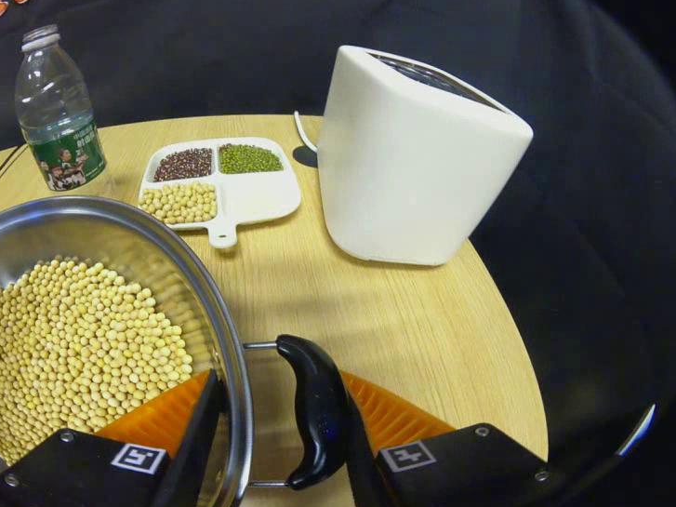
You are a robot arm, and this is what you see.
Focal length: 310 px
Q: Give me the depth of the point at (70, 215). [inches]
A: About 5.3 inches
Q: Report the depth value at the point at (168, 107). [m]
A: About 0.388 metres
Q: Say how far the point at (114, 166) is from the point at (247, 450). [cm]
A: About 36.7 centimetres
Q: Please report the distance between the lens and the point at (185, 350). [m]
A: About 0.153 metres
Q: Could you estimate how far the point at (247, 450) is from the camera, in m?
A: About 0.083 metres
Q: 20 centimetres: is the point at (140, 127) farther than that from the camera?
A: Yes
